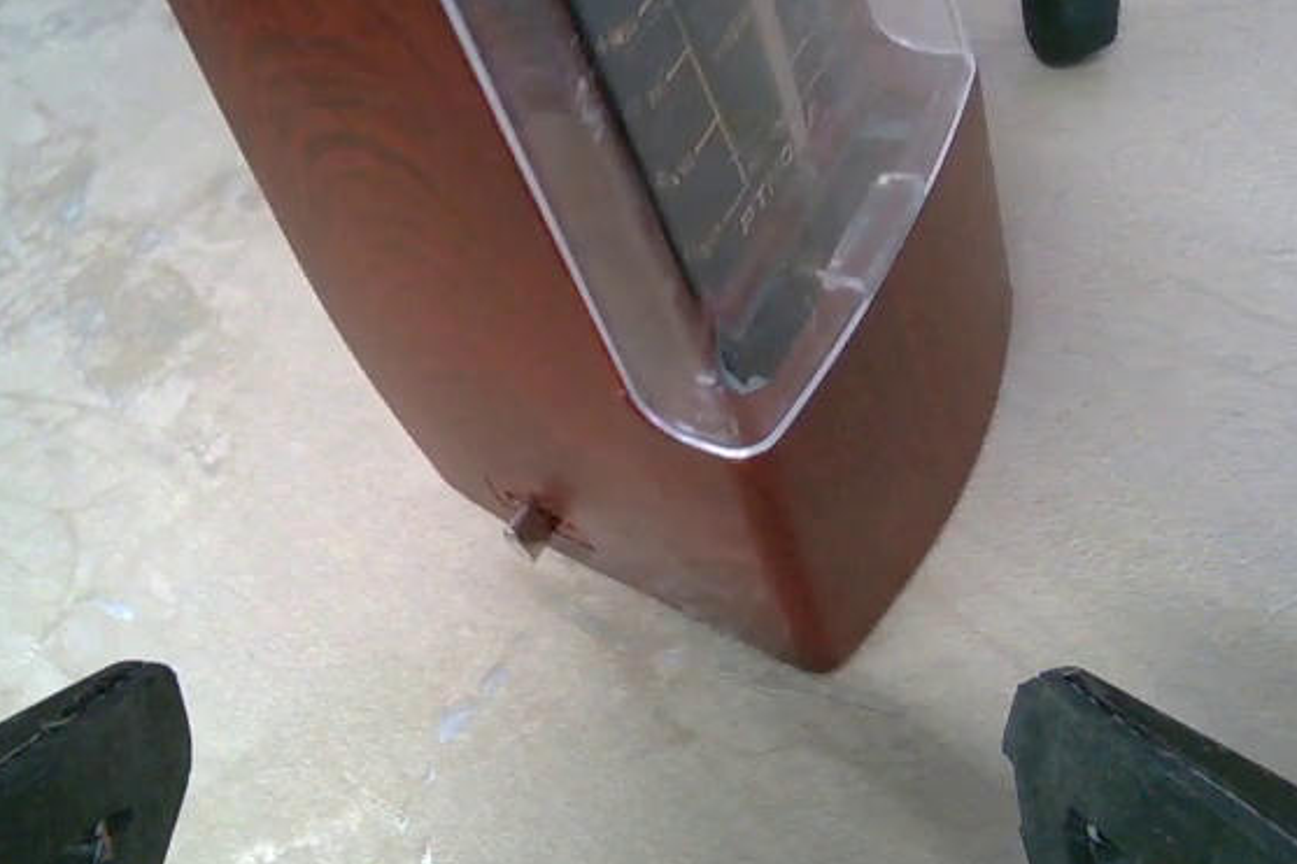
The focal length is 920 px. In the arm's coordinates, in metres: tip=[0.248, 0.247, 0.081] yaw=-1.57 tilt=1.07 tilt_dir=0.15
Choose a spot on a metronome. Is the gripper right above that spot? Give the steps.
Metronome: at (613, 133)
Going straight down, the gripper lands at: (715, 833)
Offset right in the image ≈ 0.012 m (as if seen from straight overhead; perspective puts the point's pixel left of the landing spot)
Offset up in the image ≈ 0.051 m
Image right, in the arm's axes = (cos(yaw), sin(yaw)) = (cos(-1.57), sin(-1.57)) = (0.001, -1.000)
Image up, in the arm's axes = (-sin(yaw), cos(yaw)) = (1.000, 0.001)
Move = offset right · image right + offset up · image up = 0.012 · (0.001, -1.000) + 0.051 · (1.000, 0.001) = (0.051, -0.012) m
Goal = tip + move = (0.248, 0.247) + (0.051, -0.012) = (0.299, 0.235) m
Length of the move = √(0.051² + (-0.012)²) = 0.052 m
Lined up (within 0.02 m)? 0.052 ≥ 0.02, so no
